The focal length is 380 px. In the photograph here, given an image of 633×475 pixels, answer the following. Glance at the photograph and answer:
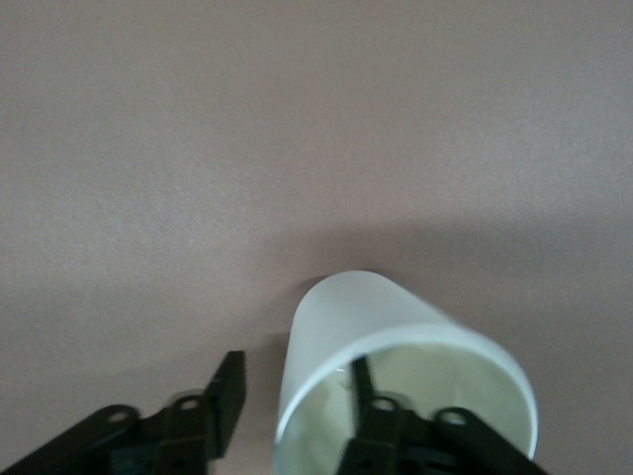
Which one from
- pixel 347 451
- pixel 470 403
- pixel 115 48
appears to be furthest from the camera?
pixel 115 48

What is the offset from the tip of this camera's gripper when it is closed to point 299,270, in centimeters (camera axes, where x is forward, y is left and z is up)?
(2.6, 0.0, 4.8)

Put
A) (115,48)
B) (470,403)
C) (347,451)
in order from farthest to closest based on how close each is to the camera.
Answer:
(115,48) > (470,403) > (347,451)

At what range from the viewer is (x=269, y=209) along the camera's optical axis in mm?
190

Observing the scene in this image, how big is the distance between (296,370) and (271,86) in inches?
5.28

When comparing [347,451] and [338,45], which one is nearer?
[347,451]

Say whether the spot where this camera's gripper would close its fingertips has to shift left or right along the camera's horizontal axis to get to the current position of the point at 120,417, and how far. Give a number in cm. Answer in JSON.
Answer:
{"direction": "left", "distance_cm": 4.8}

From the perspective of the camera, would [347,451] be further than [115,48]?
No

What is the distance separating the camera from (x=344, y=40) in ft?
0.620

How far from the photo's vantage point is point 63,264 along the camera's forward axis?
0.189 m

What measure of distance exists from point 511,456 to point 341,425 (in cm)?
9.0

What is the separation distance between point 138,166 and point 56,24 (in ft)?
0.263

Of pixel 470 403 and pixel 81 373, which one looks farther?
pixel 81 373

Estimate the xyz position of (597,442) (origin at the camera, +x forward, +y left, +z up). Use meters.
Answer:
(0.194, -0.142, -0.103)

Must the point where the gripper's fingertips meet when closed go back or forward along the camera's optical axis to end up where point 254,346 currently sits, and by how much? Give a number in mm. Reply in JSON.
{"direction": "forward", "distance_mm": 27}

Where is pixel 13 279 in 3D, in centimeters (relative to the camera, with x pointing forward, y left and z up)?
(18.9, 15.3, -1.9)

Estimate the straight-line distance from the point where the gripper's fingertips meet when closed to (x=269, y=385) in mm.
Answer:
33

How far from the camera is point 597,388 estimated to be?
19.4cm

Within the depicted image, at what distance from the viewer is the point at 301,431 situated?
14.9 cm

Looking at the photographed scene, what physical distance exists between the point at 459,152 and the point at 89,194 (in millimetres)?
185

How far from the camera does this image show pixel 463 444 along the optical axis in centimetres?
9.8

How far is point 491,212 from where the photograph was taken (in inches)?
7.54

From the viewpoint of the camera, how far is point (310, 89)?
7.44 inches

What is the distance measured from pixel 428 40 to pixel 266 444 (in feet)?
0.717

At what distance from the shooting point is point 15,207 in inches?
7.42

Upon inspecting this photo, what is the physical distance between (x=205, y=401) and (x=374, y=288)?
0.280ft

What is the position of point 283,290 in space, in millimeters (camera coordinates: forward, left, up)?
(191, 18, -24)
